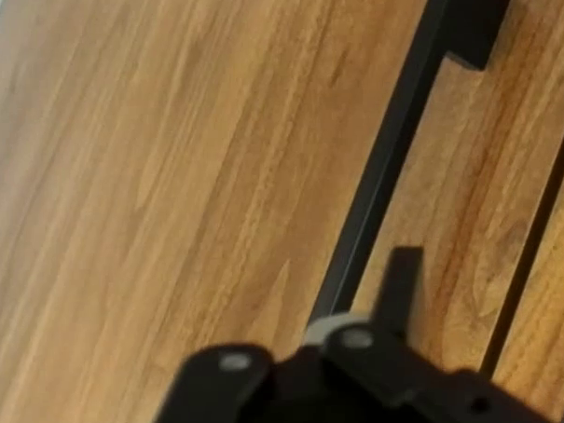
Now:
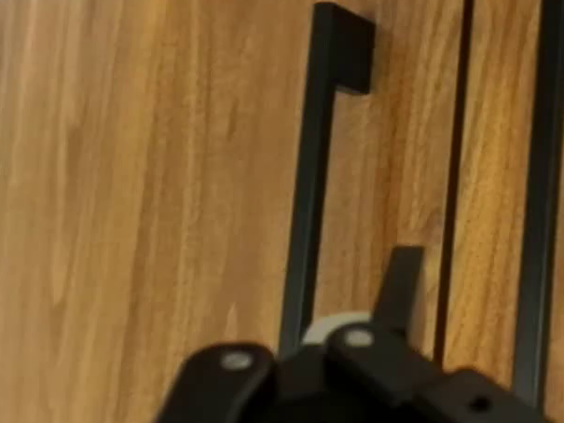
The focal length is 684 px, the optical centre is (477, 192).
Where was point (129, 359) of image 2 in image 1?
[182, 285]
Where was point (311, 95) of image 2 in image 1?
[413, 56]
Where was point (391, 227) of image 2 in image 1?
[466, 227]
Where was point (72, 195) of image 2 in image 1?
[179, 105]
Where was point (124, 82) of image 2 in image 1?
[252, 3]
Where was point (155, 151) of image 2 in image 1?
[261, 81]
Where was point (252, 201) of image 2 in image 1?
[335, 158]
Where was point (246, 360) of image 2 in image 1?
on the gripper
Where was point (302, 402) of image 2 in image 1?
on the gripper
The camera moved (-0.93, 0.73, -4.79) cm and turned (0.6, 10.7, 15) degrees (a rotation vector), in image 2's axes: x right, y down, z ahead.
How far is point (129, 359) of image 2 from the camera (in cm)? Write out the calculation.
Match in image 1: (182, 285)
Lens distortion: small
Without the rotation = (182, 285) rotated by (-0.6, -10.7, -15) degrees = (56, 401)
Disparity in x = 56 − 129 = -73 px
Pixels from centre = 56 − 477 = -421 px
Depth = (focal length × move right − pixels from centre × move ahead) ÷ disparity = (684 × (-0.93) − (-421) × (-4.79)) ÷ (-73) = (-636.12 − 2016.59) ÷ (-73) = -2652.71 ÷ (-73) = 36.3 cm
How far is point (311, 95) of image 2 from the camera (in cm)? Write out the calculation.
Match in image 1: (413, 56)
Lens distortion: small
Without the rotation = (413, 56) rotated by (-0.6, -10.7, -15) degrees = (248, 97)
Disparity in x = 248 − 311 = -63 px
Pixels from centre = 248 − 477 = -229 px
Depth = (focal length × move right − pixels from centre × move ahead) ÷ disparity = (684 × (-0.93) − (-229) × (-4.79)) ÷ (-63) = (-636.12 − 1096.91) ÷ (-63) = -1733.03 ÷ (-63) = 27.5 cm
